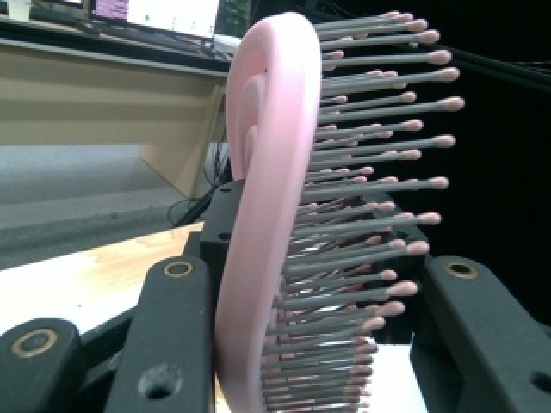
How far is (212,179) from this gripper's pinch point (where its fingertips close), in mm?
1930

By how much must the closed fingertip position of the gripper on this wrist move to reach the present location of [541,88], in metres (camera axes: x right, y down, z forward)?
(0.670, -0.302, 0.863)

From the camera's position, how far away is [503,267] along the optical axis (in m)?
1.104

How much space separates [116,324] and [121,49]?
114.1 centimetres

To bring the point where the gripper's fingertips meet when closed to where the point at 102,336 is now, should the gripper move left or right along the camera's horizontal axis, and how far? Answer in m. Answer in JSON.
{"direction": "left", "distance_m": 0.036}

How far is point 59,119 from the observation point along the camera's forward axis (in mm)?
1375

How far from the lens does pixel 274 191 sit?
62mm

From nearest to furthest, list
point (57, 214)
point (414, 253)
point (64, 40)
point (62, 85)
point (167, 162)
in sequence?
point (414, 253) → point (64, 40) → point (62, 85) → point (57, 214) → point (167, 162)

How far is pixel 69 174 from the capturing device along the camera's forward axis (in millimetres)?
1863

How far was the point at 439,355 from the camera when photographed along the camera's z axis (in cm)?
7.9

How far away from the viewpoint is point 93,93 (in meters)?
1.417

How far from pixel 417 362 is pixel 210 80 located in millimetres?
1842

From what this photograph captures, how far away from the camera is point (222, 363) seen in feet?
0.224

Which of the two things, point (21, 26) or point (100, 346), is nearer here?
point (100, 346)

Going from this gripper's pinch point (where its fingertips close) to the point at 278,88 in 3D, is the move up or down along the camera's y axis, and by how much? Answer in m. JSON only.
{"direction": "up", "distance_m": 0.022}

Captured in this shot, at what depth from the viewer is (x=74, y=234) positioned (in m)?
1.487

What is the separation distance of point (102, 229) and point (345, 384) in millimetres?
1664

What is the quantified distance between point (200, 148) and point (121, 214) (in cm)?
51.1

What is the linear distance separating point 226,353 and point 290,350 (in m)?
0.021

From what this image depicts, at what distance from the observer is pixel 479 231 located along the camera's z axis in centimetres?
111.8

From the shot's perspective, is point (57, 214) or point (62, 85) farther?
point (57, 214)

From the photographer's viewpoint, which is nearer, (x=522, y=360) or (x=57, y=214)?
(x=522, y=360)

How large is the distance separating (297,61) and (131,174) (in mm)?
2155

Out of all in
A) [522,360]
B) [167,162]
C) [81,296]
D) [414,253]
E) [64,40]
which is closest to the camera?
[522,360]

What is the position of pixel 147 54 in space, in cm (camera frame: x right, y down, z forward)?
(-38.5, -45.6, 109.7)

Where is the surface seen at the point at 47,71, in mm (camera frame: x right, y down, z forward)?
(-800, -474, 1264)

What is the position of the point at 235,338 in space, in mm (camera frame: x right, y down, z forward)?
(-7, 24, 67)
